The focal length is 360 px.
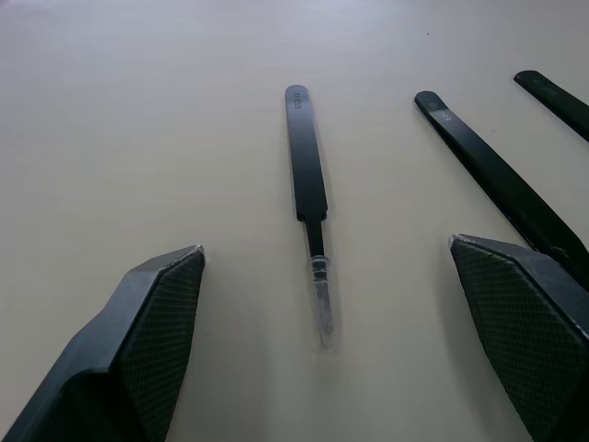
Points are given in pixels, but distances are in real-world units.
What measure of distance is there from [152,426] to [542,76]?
0.191m

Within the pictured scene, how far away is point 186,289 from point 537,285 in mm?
74

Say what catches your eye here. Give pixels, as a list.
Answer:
- table [138, 110]

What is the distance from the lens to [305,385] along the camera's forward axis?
0.080 m

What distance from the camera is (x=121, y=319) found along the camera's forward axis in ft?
0.202

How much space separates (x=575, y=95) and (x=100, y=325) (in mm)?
189

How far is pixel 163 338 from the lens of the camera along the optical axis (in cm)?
7.2

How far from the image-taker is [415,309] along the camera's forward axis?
92 mm

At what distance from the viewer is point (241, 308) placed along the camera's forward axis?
9.2cm

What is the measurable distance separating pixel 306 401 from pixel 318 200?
0.178ft

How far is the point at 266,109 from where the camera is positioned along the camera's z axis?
14.6 centimetres

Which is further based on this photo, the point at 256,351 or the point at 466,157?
the point at 466,157

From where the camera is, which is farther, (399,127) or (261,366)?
(399,127)

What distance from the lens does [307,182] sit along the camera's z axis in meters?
0.113

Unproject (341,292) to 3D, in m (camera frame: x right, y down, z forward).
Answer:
(0.012, 0.019, 0.095)

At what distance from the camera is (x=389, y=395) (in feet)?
0.258

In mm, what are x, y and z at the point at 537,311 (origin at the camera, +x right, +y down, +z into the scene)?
(43, 16, 63)
